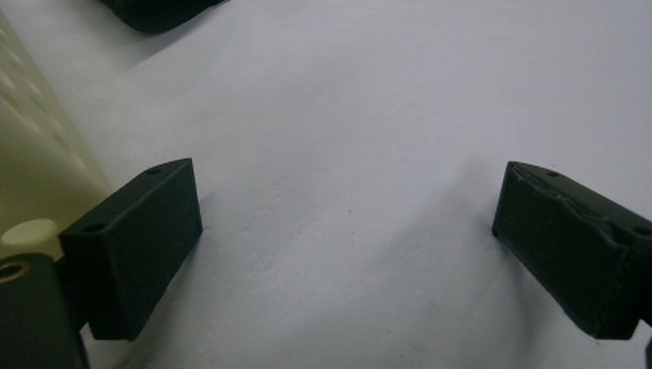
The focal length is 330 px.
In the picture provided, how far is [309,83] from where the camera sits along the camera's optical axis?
0.400 ft

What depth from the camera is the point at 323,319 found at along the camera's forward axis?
0.286 ft

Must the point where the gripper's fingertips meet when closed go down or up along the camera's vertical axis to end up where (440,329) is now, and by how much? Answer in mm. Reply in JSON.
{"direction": "down", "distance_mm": 32}

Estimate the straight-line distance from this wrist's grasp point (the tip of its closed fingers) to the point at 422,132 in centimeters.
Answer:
3.3

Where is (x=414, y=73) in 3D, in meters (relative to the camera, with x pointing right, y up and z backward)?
(0.034, 0.042, -0.126)

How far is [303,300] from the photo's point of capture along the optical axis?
8.9 centimetres

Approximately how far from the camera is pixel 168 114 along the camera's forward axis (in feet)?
0.372

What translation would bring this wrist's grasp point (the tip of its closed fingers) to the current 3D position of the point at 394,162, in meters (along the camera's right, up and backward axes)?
(0.012, 0.014, 0.003)

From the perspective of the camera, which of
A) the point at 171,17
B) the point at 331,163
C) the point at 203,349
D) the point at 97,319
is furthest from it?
the point at 171,17

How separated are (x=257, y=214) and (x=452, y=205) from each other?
6.0 centimetres

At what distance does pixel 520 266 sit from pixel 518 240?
2.0 cm

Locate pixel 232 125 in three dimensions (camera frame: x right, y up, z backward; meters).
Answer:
(-0.031, 0.020, -0.113)

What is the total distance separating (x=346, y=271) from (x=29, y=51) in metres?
0.140

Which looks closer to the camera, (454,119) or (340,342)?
(340,342)

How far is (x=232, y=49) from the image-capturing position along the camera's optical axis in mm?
128

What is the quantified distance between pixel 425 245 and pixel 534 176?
0.112 ft

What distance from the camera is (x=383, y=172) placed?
10.7cm

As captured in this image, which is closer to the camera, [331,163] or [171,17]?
[331,163]

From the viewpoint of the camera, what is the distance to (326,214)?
0.328ft

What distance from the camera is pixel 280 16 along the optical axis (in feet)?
0.449

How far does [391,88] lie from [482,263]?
68 millimetres

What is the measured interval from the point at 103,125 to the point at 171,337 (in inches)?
2.88

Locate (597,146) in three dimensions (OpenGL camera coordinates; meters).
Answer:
(0.095, 0.013, -0.115)

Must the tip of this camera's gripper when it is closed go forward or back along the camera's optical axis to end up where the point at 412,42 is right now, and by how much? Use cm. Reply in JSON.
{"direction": "forward", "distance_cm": 2.1}

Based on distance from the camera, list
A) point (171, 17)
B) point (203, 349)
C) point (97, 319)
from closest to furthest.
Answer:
point (97, 319), point (203, 349), point (171, 17)

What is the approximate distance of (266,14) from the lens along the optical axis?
0.449 ft

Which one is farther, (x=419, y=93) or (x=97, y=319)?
(x=419, y=93)
